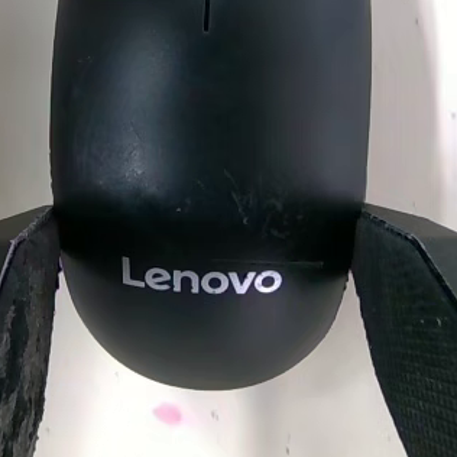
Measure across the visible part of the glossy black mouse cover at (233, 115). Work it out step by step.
Actual span ≈ 5.6 cm
Opposite edges: (52, 115), (368, 115)
Span in the image = 368 − 52 = 316 px
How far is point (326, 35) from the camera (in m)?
0.095
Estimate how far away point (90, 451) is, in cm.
11.7
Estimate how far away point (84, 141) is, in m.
0.096
